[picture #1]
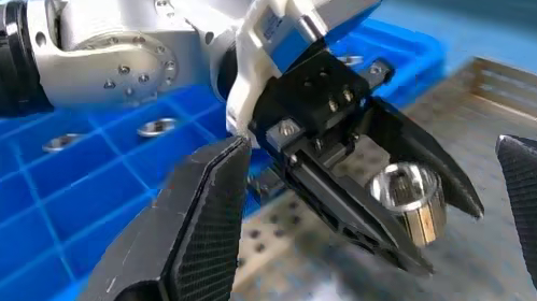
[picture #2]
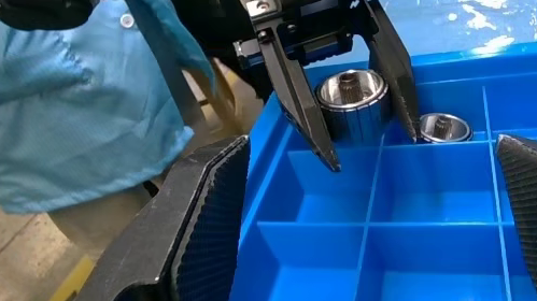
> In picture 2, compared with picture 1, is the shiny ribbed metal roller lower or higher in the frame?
Higher.
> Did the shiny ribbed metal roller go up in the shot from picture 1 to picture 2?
Yes.
